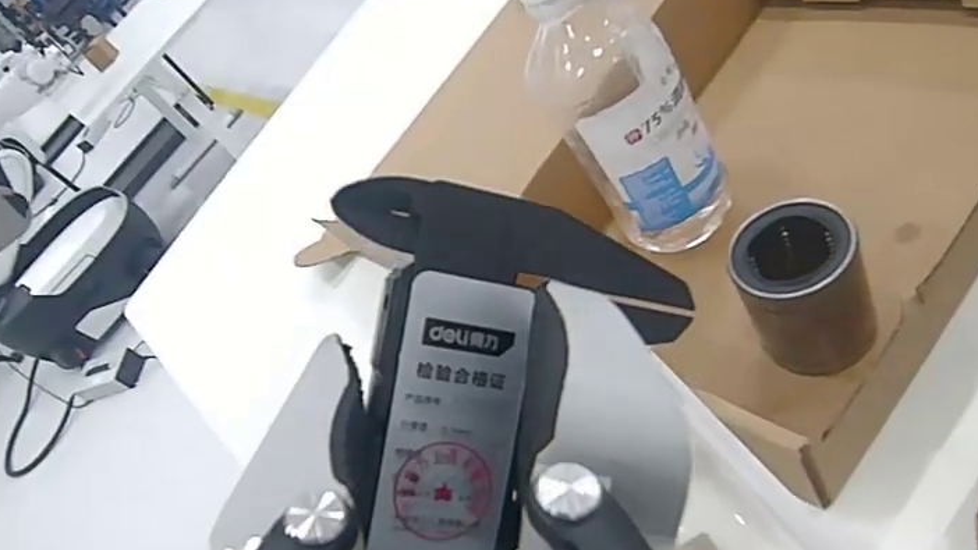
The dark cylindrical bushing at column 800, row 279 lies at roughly 26.8cm from the camera.
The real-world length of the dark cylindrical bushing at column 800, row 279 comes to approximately 8.2cm.
